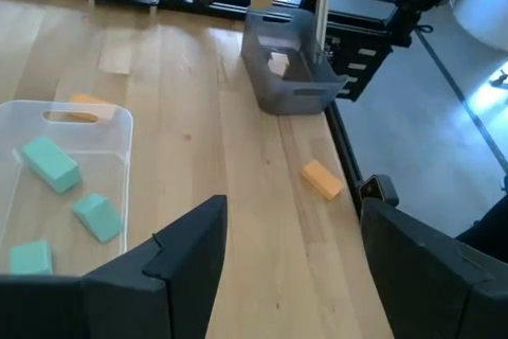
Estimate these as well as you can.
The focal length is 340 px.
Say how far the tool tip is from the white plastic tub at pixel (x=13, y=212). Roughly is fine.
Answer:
Around 39 centimetres, I'd say.
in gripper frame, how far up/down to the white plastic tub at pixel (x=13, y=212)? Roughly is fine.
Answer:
It's 14 centimetres down.
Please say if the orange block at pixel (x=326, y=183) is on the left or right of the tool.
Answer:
right
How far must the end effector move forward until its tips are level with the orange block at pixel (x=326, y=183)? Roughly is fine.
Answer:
37 centimetres along the approach axis.
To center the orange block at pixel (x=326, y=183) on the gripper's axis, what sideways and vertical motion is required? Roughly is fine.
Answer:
Shift 8 centimetres right and 16 centimetres down.
